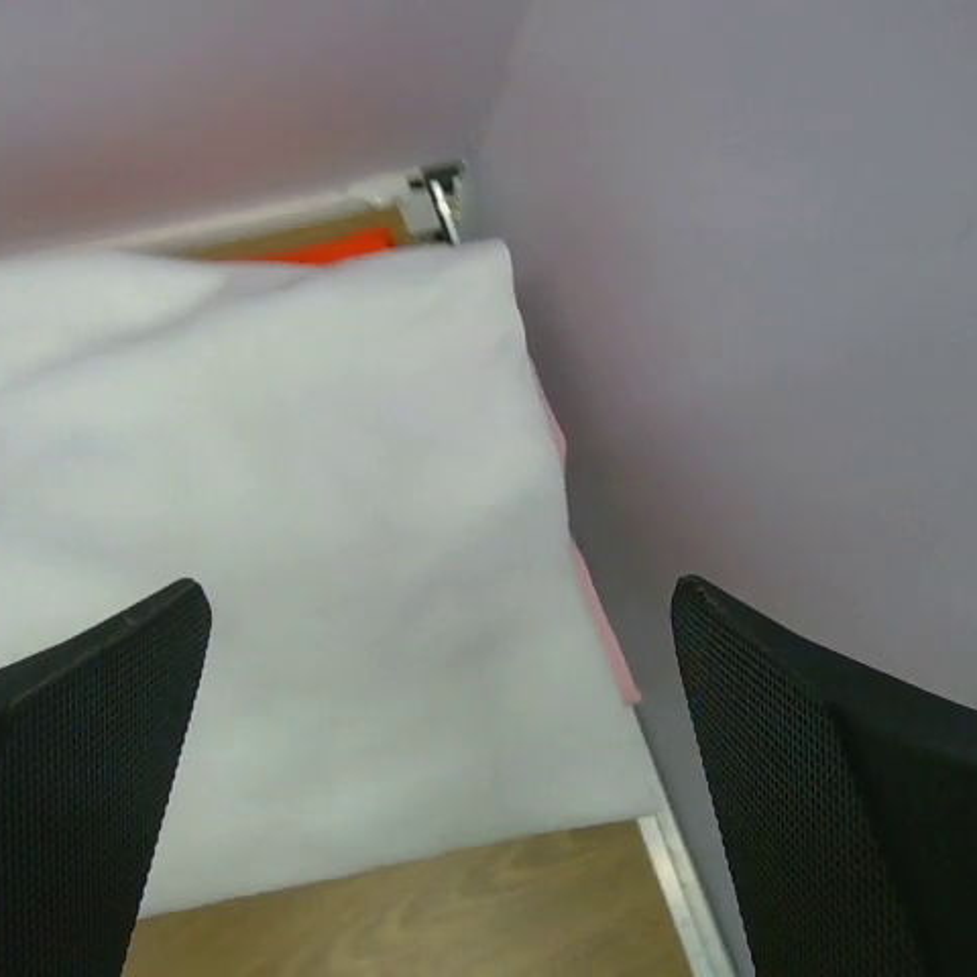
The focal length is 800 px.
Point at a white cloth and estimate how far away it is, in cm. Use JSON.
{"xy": [51, 436], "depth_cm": 26.1}
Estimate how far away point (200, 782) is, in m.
0.25
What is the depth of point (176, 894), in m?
0.23
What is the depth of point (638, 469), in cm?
33.5
